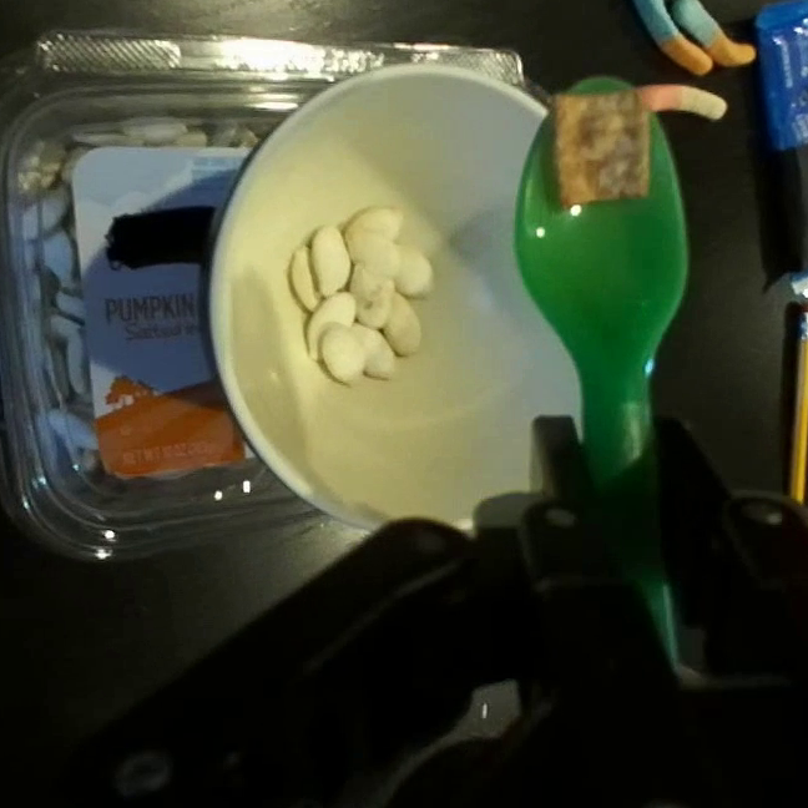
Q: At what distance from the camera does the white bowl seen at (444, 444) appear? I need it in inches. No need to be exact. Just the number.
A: 11
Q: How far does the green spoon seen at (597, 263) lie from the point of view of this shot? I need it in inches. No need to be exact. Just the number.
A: 6
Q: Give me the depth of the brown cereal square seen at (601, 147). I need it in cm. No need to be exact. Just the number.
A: 16
